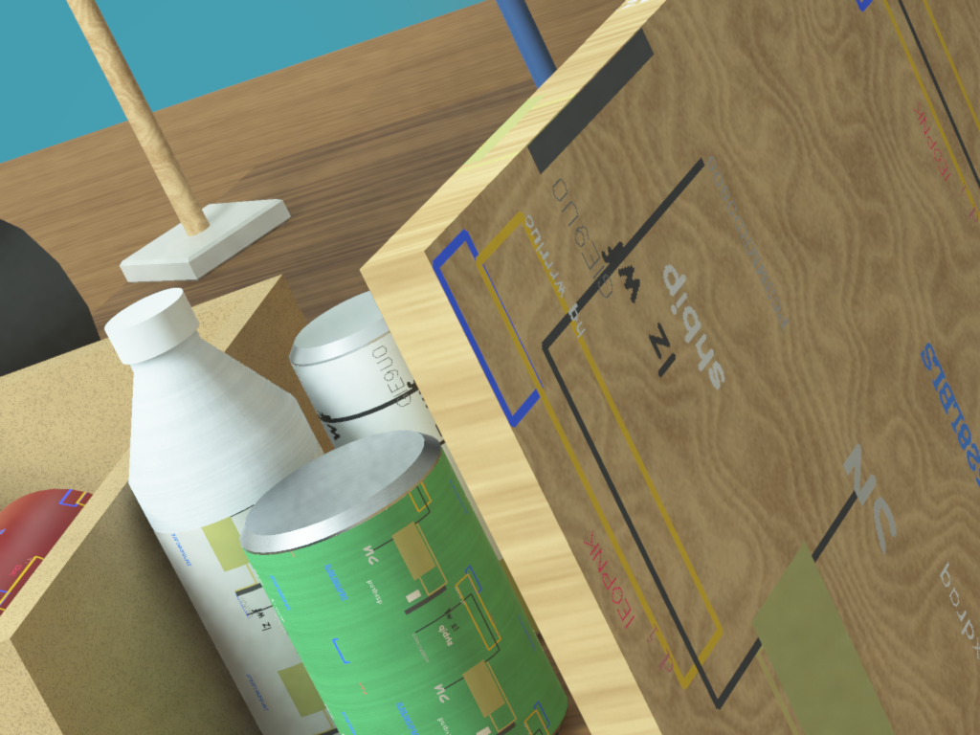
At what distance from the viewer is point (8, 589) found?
1.255m

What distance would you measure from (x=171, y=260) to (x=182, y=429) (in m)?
0.782

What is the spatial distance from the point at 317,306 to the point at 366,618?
672 millimetres

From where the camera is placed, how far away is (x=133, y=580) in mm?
1151

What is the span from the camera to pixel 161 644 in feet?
3.787

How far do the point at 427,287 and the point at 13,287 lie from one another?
73.0 centimetres

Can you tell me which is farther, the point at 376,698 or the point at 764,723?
the point at 376,698

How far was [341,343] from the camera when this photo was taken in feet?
3.795

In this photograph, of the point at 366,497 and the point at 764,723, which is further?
the point at 366,497

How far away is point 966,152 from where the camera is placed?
1075 millimetres

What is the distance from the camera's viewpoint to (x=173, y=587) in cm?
117.4

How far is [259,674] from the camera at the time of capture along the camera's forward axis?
1.158 meters

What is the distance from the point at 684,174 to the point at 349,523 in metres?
0.203

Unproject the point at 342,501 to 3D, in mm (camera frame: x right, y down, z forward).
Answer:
(-48, 44, 1077)

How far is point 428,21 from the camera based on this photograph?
642.5 centimetres

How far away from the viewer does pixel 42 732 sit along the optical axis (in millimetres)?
1081

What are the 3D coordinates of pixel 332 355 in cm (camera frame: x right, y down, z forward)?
(-5.5, -0.4, 115.7)

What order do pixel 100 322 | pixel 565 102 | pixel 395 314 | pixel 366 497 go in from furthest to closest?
pixel 100 322, pixel 366 497, pixel 565 102, pixel 395 314

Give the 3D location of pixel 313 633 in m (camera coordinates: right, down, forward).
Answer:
(-0.058, 0.087, 1.085)

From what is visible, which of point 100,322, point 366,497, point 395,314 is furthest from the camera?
point 100,322

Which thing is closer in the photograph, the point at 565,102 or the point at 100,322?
the point at 565,102

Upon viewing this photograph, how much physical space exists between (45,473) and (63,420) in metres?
0.027

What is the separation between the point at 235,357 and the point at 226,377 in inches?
5.18
